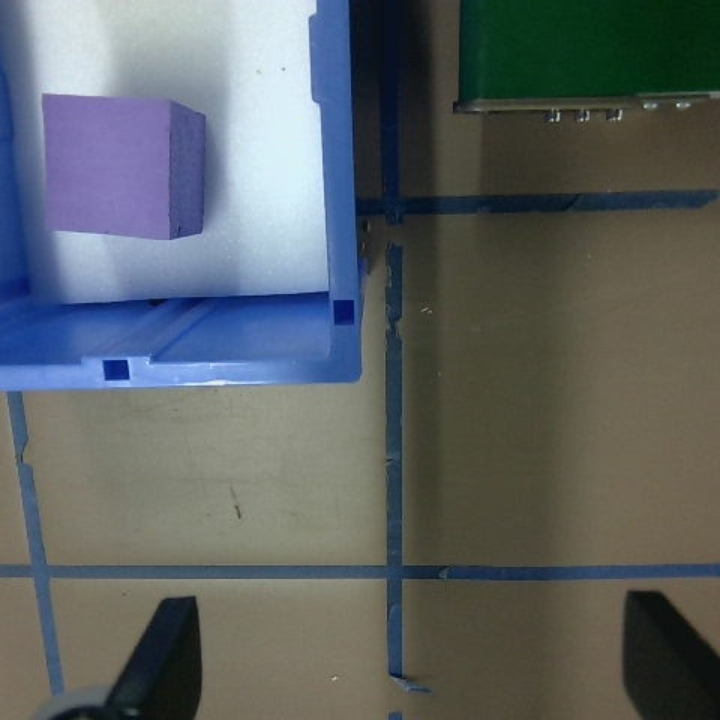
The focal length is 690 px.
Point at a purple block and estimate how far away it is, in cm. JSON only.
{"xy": [116, 165], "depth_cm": 31.2}
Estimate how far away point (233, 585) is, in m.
0.466
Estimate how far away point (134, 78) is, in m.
0.359
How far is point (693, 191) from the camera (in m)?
0.385
